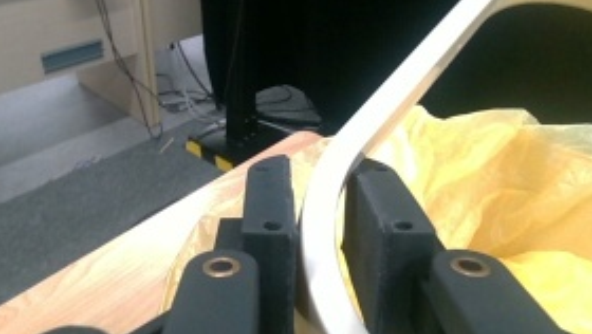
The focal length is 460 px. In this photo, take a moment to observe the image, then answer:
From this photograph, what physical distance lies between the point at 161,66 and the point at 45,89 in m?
0.521

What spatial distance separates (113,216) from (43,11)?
2.086 ft

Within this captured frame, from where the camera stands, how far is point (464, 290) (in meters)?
0.066

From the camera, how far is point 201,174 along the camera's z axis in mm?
1583

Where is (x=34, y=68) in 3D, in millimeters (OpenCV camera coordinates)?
(-797, -300, 1352)

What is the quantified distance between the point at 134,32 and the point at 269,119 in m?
0.578

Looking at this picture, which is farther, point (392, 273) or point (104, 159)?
point (104, 159)

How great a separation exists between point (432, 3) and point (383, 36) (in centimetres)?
18.6

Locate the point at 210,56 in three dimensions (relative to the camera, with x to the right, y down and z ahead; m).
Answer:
(-0.289, -0.373, 1.529)

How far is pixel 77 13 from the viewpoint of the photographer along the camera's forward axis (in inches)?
53.96

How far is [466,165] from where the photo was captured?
21.5 centimetres

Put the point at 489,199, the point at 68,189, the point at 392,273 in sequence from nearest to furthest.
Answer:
the point at 392,273
the point at 489,199
the point at 68,189

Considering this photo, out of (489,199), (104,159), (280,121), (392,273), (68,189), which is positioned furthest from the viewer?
(280,121)

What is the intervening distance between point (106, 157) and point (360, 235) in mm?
1670

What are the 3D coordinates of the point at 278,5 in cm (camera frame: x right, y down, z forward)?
(-6.2, -54.0, 153.4)

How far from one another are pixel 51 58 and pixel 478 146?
146.7 centimetres

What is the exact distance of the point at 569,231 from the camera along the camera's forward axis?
0.216 meters

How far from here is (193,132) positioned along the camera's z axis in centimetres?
179.0

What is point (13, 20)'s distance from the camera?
1241 mm

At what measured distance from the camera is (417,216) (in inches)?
3.24

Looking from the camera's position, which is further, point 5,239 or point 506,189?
point 5,239

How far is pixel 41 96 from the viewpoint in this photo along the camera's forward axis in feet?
6.243
